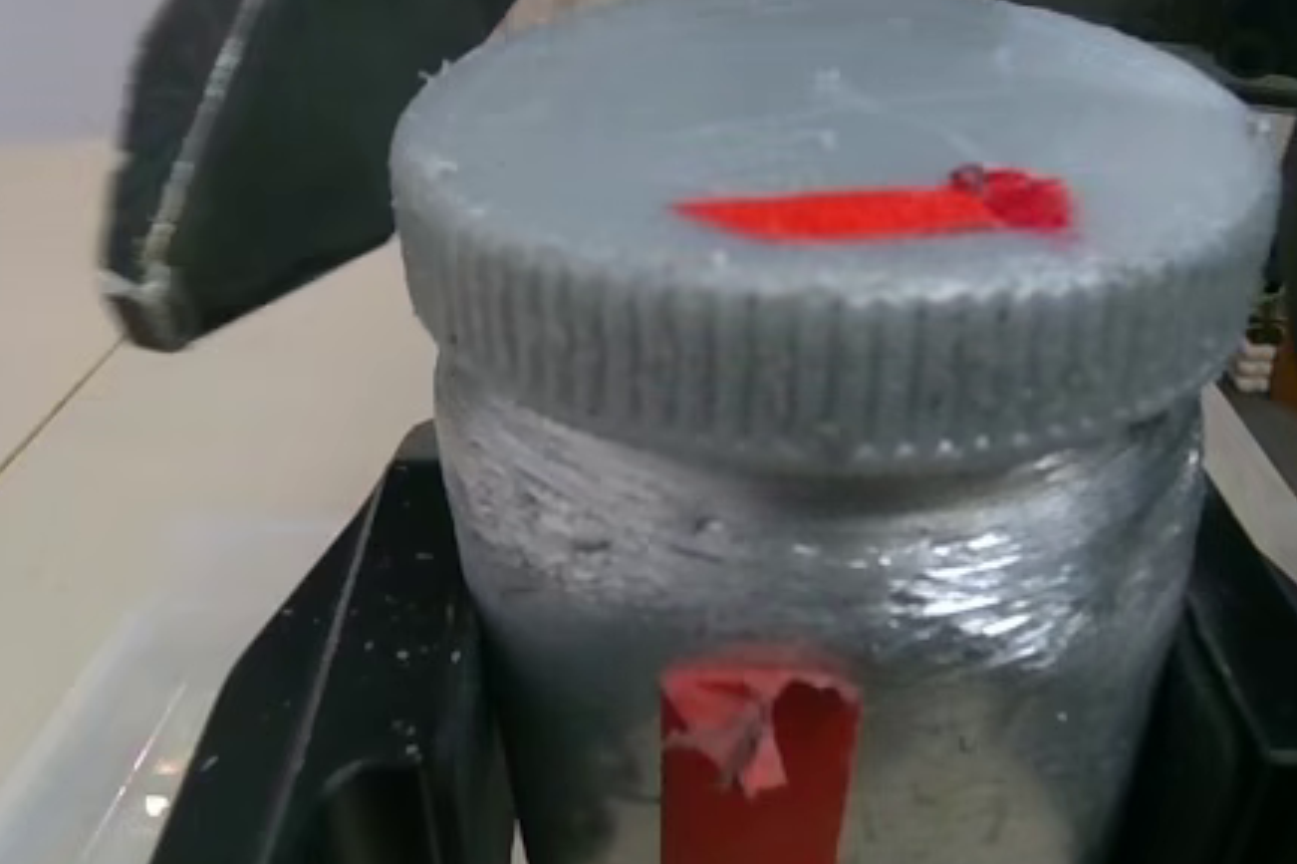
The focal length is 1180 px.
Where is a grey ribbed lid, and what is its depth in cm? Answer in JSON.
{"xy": [724, 82], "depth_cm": 6.7}
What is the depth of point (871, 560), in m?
0.055
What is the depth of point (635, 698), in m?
0.061
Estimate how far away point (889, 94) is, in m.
0.065
